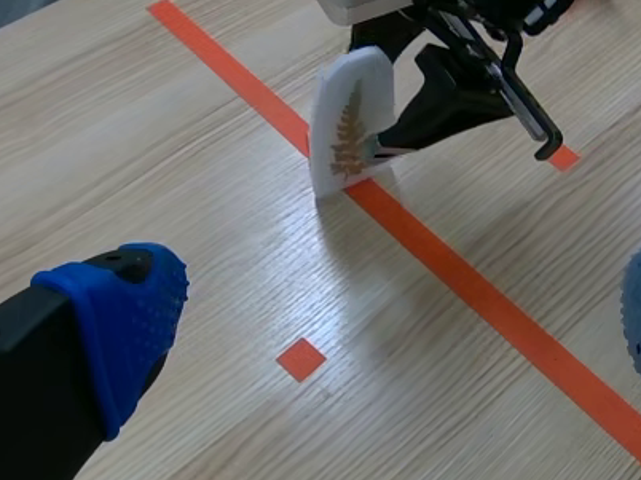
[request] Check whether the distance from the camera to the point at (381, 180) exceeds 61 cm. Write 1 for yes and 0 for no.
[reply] 0
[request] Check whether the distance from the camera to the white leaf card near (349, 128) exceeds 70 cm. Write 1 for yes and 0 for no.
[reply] 0
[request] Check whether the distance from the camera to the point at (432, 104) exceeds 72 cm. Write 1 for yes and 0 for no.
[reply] 0
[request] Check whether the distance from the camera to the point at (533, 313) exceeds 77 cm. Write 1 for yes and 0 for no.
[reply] 0
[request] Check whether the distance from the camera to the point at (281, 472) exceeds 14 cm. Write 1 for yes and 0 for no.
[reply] 1
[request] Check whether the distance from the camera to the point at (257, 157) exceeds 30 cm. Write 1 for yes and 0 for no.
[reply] 1
